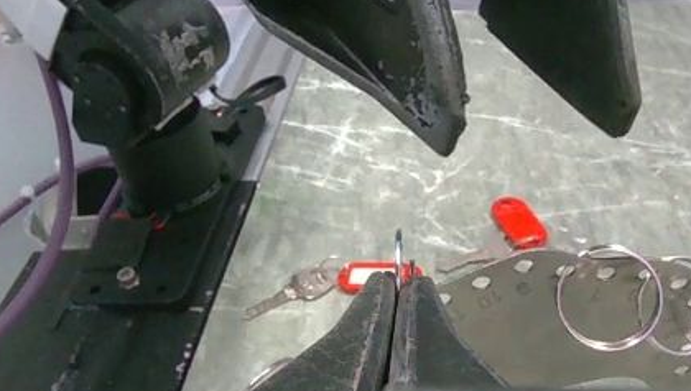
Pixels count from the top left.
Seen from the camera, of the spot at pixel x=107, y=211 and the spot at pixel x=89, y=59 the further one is the spot at pixel x=107, y=211.
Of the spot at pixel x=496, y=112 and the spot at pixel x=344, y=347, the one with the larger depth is the spot at pixel x=496, y=112.
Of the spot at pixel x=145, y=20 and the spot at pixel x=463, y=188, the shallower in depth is the spot at pixel x=145, y=20.
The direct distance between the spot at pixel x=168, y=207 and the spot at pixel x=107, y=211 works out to 4.9 cm.
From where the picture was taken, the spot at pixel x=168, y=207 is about 46.3 cm away.
